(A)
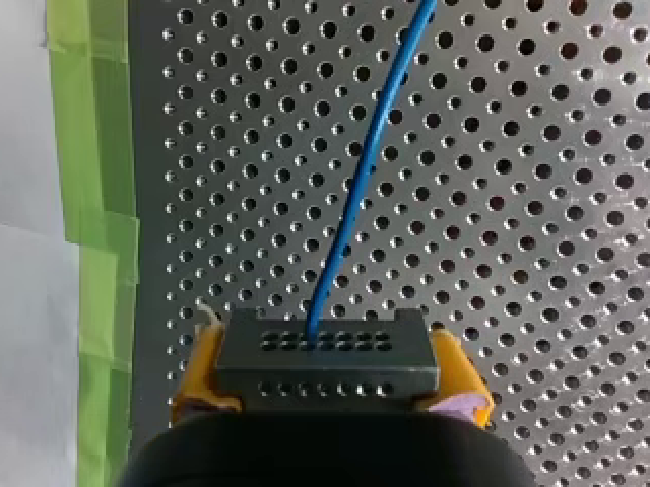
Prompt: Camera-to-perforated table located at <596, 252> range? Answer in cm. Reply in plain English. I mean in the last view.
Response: Along the camera's viewing axis, the perforated table located at <596, 252> is 33.3 cm out.

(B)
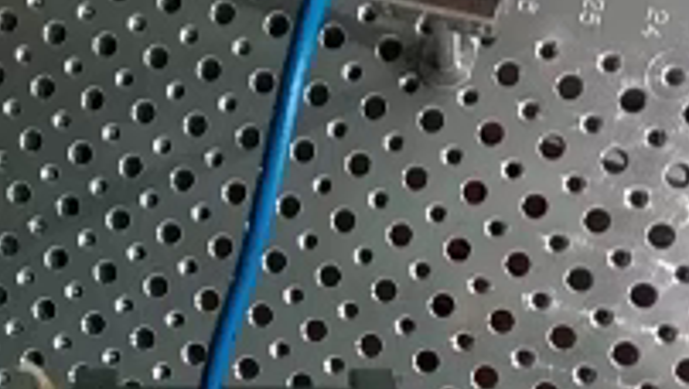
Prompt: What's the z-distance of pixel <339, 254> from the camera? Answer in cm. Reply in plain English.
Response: In camera coordinates, pixel <339, 254> has a depth of 36.0 cm.

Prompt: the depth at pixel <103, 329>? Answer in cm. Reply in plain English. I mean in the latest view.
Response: The distance from the camera to pixel <103, 329> comes out to 36.8 cm.

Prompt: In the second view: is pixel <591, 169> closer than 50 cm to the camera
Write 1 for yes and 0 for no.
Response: 1

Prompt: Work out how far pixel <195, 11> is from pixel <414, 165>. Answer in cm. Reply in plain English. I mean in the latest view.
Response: The segment joining pixel <195, 11> and pixel <414, 165> has a length of 9.5 cm.

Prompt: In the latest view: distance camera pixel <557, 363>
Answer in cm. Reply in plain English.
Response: In camera coordinates, pixel <557, 363> has a depth of 35.2 cm.

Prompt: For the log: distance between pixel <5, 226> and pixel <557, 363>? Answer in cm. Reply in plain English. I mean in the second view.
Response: From pixel <5, 226> to pixel <557, 363> it is 20.4 cm.

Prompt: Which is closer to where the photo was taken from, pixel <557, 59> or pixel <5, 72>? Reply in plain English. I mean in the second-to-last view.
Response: Between pixel <557, 59> and pixel <5, 72>, the lens is nearest to pixel <557, 59>.

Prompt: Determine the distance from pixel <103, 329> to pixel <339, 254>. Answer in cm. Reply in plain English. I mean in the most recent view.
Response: The straight-line distance between pixel <103, 329> and pixel <339, 254> is 9.1 cm.

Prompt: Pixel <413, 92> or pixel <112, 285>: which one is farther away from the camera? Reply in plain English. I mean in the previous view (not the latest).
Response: When pixel <413, 92> and pixel <112, 285> are compared by camera distance, the farther is pixel <112, 285>.

